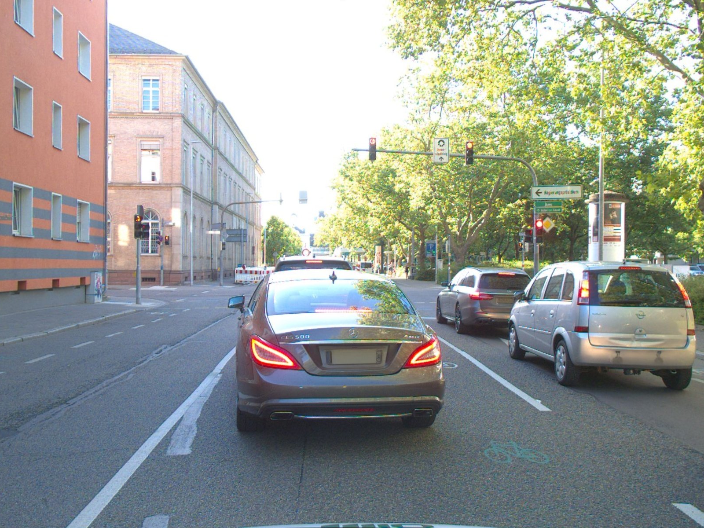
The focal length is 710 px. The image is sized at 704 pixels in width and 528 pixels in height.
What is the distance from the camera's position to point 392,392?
5601mm

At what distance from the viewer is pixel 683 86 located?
16640mm

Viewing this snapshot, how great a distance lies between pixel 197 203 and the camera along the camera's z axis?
4967cm

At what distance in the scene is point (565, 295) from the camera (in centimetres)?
935

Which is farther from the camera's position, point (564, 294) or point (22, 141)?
point (22, 141)

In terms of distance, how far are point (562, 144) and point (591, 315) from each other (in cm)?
4154

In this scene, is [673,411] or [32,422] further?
[673,411]

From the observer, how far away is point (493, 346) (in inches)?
542

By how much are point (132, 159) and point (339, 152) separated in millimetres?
30936

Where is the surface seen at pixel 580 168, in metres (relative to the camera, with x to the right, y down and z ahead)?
(17.27, -6.87, 54.08)

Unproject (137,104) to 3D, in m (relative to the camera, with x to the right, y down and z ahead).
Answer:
(-13.34, -9.46, 43.86)

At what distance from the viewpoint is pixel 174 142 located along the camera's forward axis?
43.9m

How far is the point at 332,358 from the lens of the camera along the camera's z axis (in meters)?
5.70

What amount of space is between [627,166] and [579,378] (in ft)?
139

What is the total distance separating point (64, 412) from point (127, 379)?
2078 mm

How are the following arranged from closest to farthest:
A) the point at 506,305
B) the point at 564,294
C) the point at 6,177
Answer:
the point at 564,294 → the point at 506,305 → the point at 6,177

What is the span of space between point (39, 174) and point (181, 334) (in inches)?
335

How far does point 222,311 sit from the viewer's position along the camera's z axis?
75.4 ft

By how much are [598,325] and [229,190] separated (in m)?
56.8

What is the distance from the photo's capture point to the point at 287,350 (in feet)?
18.5

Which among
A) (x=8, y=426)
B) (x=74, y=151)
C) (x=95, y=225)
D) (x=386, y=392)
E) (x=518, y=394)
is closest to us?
(x=386, y=392)

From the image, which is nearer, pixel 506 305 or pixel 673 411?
pixel 673 411

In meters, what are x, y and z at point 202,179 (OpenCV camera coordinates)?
(-11.07, -5.98, 52.41)
